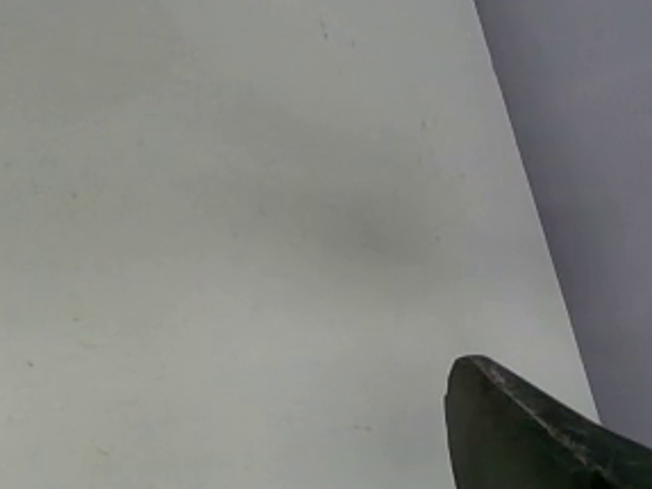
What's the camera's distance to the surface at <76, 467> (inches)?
It's about 16.1 inches away.
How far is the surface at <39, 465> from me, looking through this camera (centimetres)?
I'd estimate 39.5 centimetres.
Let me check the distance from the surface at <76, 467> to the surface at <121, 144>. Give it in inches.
Around 7.4 inches, point to point.
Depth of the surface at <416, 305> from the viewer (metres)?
Maybe 0.673 metres.
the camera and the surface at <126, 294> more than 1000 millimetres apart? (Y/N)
N
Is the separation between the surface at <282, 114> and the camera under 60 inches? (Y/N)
Y
